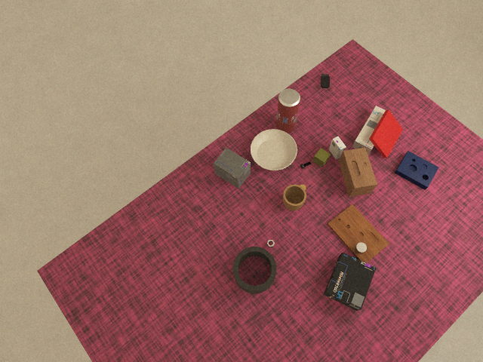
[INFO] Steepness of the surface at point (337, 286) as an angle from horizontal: 0°
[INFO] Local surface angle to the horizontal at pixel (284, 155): 0°
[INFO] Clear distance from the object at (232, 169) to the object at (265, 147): 2 cm
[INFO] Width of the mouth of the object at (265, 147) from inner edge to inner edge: 12 cm
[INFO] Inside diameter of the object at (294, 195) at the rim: 5 cm
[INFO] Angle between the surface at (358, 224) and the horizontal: 0°
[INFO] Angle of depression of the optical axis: 66°
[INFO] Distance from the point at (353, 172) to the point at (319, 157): 10 cm
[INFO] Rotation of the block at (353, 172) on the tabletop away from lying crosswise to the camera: 81°
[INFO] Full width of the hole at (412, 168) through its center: 2 cm
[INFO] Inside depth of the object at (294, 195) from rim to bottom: 4 cm
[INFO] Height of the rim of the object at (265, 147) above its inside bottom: 2 cm
